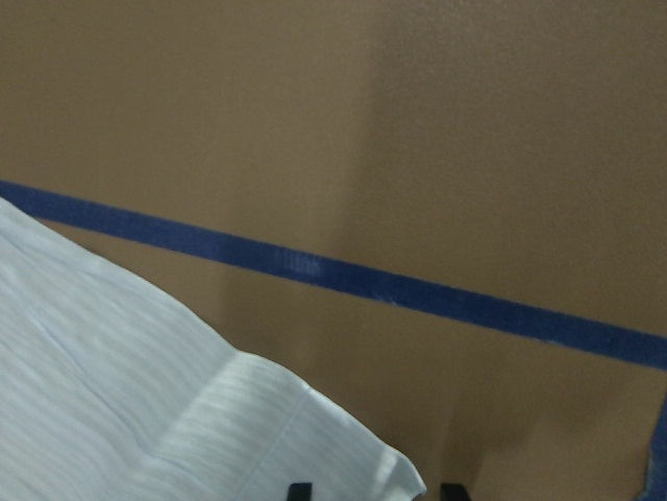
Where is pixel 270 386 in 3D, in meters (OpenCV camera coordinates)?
(-0.022, 0.046, 0.161)

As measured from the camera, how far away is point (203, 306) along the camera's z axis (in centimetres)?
16.4

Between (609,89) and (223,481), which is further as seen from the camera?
(223,481)

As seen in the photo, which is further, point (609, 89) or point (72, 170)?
point (72, 170)

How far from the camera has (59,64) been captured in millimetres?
162

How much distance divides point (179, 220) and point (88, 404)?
0.074 metres

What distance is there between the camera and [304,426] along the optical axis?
6.31 inches

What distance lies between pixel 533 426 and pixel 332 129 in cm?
11.3

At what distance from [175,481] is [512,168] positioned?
0.152 meters

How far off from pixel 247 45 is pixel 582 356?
143 millimetres

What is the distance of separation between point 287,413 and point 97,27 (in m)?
0.143

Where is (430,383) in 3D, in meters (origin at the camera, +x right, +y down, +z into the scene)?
(0.031, 0.043, 0.155)

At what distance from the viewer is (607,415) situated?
14.9 cm

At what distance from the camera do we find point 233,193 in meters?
0.158

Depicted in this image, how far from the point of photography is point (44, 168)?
16.6 centimetres

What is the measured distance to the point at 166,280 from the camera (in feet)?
0.540

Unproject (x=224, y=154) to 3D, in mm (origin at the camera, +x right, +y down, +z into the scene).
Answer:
(-36, -31, 157)

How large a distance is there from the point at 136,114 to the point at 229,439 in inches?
4.47

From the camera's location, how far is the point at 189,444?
16.5 cm

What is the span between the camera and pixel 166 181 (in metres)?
0.161
